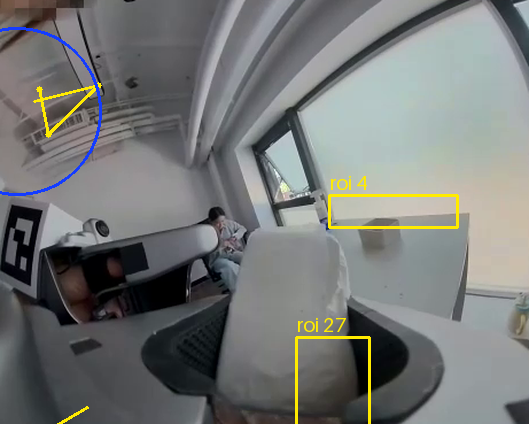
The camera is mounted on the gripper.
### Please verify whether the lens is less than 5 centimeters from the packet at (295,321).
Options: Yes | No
No

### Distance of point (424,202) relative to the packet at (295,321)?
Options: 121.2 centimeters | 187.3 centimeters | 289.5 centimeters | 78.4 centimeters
121.2 centimeters

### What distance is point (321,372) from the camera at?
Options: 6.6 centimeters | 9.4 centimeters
6.6 centimeters

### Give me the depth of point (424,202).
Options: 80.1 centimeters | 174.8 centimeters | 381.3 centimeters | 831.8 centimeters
80.1 centimeters

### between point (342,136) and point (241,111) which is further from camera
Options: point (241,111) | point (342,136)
point (241,111)

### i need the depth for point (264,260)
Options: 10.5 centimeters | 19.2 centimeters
10.5 centimeters

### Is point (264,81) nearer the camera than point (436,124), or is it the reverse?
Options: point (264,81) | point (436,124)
point (436,124)

